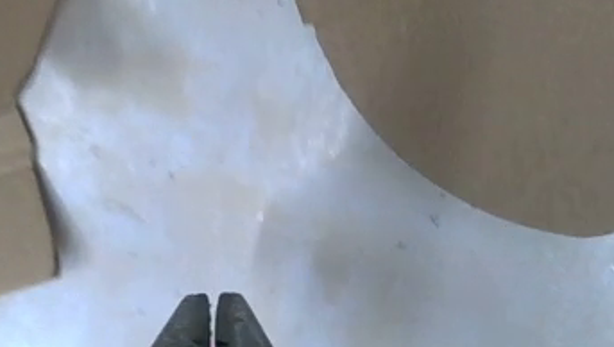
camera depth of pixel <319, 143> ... 6.4 inches
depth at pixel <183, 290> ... 7.0 inches
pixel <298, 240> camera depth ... 6.7 inches
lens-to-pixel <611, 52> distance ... 5.7 inches
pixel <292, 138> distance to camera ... 6.5 inches
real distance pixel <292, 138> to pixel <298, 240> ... 0.9 inches
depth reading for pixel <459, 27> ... 5.9 inches
